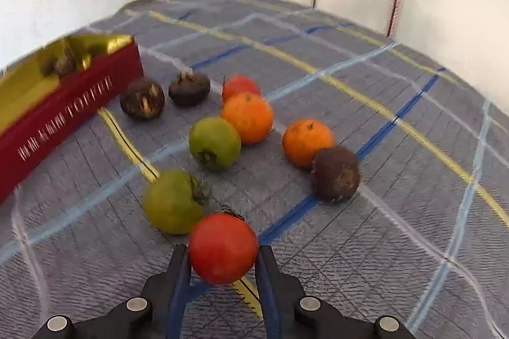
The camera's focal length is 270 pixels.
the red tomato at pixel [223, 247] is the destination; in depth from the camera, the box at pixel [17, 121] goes closer
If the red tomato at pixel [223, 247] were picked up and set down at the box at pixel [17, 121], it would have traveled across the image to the left.
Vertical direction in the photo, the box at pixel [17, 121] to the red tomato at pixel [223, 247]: down.
